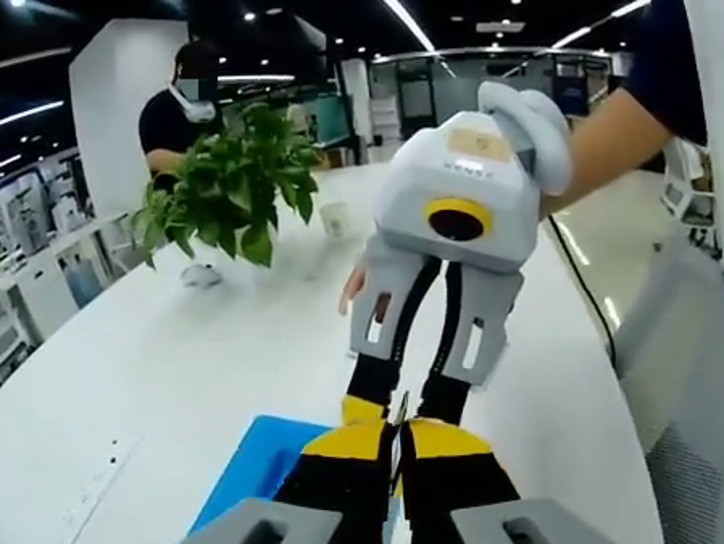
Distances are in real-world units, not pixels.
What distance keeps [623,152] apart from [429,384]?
0.835 ft

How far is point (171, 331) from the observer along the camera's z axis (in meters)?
0.570

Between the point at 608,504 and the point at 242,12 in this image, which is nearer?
the point at 608,504

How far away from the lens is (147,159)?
1.163 metres

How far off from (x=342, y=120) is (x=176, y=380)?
63.65 inches

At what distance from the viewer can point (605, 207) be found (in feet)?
9.210

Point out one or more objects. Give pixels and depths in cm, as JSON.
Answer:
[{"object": "potted plant", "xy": [229, 192], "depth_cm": 50.2}]

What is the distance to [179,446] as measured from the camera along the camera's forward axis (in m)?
0.331

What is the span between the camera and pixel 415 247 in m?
0.170

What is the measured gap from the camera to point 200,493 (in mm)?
272

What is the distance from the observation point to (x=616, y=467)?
20.9cm

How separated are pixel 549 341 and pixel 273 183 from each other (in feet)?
1.640

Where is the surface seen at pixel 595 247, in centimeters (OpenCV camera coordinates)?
(177.0, -18.2, 214.7)

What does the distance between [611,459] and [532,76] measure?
645.1 centimetres

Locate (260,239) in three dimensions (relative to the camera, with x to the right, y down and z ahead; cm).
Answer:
(-17.7, -5.5, 57.1)

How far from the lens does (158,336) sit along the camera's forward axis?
563 millimetres

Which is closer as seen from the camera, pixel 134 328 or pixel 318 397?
pixel 318 397

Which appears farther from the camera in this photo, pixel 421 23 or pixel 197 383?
pixel 421 23
